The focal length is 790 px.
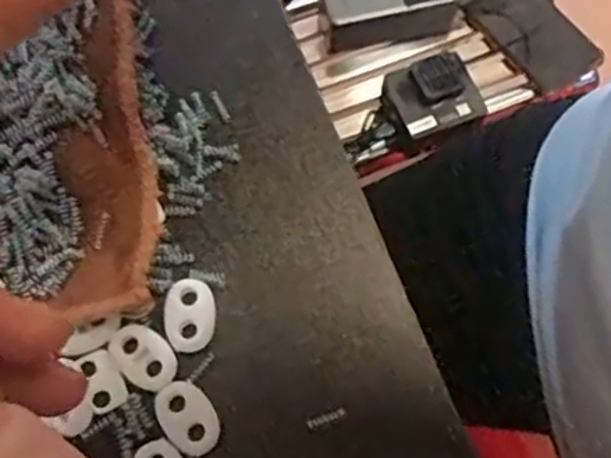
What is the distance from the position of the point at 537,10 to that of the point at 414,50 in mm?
123

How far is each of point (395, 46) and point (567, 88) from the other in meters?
0.18

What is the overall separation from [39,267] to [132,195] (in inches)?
1.44

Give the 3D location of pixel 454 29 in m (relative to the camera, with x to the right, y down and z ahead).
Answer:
(0.147, -0.196, 0.777)

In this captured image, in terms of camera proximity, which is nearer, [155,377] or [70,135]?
[155,377]

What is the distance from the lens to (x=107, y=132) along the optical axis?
0.869 feet

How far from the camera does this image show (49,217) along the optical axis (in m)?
0.25

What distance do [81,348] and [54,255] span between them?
0.103ft

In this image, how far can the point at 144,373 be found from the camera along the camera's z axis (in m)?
0.24

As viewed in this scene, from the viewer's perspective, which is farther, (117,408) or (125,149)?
(125,149)

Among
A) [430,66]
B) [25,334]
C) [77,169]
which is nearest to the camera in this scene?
[25,334]

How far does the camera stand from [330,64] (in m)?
0.78

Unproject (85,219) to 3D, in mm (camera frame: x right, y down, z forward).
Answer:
(-71, -3, 256)

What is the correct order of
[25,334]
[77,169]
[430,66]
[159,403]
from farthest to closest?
[430,66]
[77,169]
[159,403]
[25,334]

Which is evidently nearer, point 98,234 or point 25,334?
point 25,334

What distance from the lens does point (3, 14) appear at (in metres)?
0.16

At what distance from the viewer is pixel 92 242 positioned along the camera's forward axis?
25.4cm

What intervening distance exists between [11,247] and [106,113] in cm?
5.4

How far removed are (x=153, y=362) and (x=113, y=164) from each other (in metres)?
0.07

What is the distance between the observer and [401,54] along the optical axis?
78.6 centimetres

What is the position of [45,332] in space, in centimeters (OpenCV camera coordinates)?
(-6.1, 2.4, 18.5)

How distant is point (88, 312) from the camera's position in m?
0.23

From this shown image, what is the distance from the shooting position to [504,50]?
763 mm
